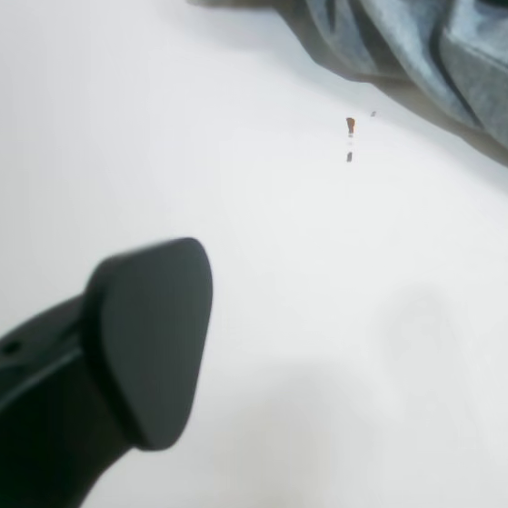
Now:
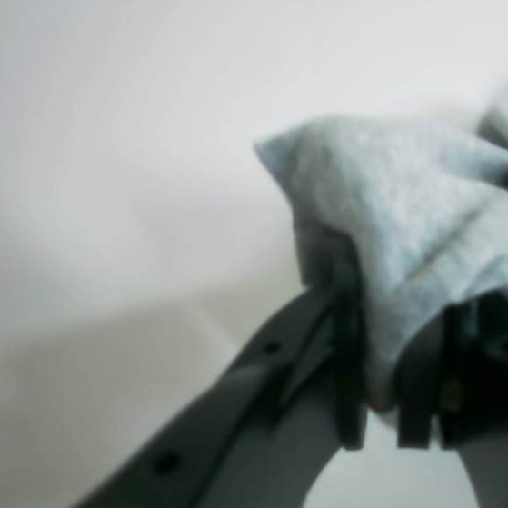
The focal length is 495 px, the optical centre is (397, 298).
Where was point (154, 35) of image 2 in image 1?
out of view
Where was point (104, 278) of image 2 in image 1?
out of view
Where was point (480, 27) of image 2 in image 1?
out of view
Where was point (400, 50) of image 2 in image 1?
out of view
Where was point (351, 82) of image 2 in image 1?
out of view
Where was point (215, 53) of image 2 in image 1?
out of view
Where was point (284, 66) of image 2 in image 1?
out of view
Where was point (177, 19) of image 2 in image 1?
out of view
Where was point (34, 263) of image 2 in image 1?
out of view
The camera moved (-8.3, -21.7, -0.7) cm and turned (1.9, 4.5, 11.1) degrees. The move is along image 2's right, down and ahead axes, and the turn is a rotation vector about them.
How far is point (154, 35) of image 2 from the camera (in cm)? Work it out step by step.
In image 1: out of view, so can't triangulate
Depth by eye ≈ 33.1 cm
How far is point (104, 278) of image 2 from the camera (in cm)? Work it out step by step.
In image 1: out of view, so can't triangulate
Depth by eye ≈ 27.6 cm
